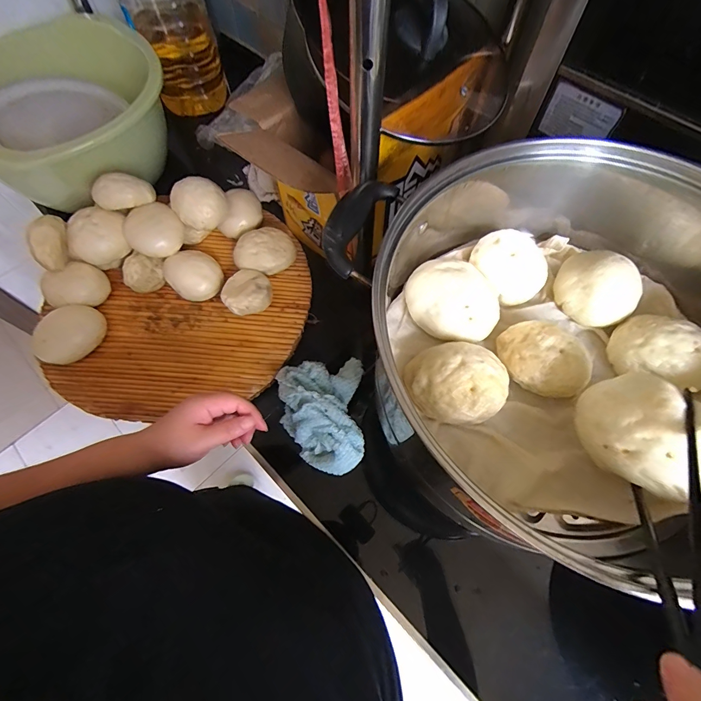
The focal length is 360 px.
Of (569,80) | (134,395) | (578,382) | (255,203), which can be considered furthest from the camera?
(255,203)

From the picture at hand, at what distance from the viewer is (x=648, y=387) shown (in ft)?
0.895

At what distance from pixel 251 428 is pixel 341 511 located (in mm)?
749

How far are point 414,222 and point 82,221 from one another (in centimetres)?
53.3

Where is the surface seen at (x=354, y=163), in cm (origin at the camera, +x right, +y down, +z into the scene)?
(0.4, -20.1, 38.8)

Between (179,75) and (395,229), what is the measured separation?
79.7cm

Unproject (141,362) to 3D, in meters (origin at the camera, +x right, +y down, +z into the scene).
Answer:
(-0.328, 0.018, 0.568)

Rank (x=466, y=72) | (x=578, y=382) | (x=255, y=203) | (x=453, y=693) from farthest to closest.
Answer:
(x=453, y=693), (x=255, y=203), (x=466, y=72), (x=578, y=382)

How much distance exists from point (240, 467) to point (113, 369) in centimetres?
84.4

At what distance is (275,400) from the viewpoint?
0.603 meters

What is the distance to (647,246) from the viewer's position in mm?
423

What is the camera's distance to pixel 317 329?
60.9cm

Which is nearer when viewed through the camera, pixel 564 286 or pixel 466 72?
pixel 564 286

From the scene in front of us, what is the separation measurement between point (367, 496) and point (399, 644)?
0.668m

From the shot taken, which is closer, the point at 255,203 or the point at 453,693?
the point at 255,203

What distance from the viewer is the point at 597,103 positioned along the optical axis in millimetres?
386

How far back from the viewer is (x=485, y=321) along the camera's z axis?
373mm

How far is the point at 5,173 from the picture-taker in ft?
1.878

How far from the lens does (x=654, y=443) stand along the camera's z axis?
254 mm

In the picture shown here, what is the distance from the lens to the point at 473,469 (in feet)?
1.088

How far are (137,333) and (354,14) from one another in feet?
1.698

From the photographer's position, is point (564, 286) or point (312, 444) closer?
point (564, 286)

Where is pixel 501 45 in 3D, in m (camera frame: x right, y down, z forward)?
(0.189, -0.382, 0.453)
